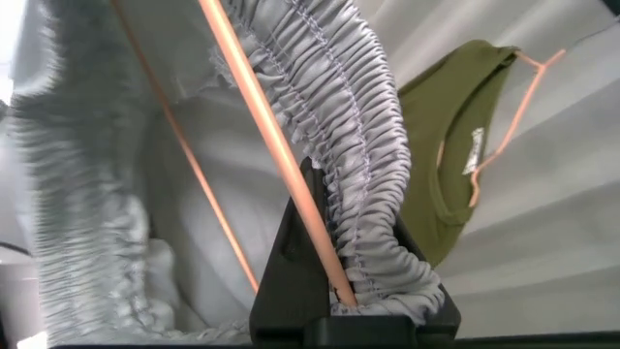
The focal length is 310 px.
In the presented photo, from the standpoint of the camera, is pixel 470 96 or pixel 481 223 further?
pixel 481 223

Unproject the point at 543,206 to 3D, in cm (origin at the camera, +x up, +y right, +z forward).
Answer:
(-8.5, 62.9, 82.4)

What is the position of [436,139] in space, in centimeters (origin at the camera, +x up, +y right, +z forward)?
(4.8, 17.4, 42.2)

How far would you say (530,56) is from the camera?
82.0cm

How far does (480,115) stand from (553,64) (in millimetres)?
620

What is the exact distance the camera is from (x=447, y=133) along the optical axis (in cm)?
41.2

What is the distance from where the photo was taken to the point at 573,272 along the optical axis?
31.88 inches

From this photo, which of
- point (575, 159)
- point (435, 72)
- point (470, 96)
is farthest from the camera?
point (575, 159)

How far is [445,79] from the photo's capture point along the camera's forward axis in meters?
0.50

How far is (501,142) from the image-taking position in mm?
921

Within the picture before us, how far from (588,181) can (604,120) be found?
5.72 inches

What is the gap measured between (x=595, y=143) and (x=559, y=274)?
1.176 feet

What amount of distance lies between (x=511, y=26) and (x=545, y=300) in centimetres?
77.6

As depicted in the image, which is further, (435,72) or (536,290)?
(536,290)

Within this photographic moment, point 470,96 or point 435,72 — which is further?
point 435,72

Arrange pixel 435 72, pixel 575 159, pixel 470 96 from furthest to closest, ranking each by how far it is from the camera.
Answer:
pixel 575 159 > pixel 435 72 > pixel 470 96

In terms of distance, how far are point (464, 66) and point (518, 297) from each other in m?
0.82

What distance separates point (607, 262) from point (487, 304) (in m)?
0.38

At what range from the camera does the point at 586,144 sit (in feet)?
2.44

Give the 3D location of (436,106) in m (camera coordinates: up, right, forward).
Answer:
(0.104, 0.194, 0.472)

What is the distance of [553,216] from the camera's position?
81.6cm

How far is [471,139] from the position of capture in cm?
37.3

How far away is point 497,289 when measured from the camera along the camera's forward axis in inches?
37.88
